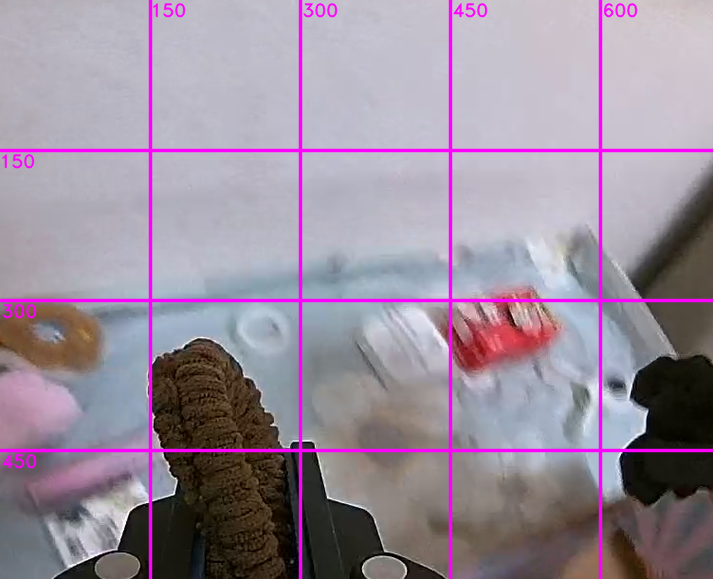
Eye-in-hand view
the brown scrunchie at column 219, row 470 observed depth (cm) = 9.0
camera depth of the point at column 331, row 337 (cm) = 48.5
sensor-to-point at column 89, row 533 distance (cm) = 31.1
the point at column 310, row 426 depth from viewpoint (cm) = 41.5
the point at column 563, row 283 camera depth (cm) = 63.8
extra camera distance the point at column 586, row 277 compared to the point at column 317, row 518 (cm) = 56.5
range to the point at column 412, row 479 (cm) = 40.7
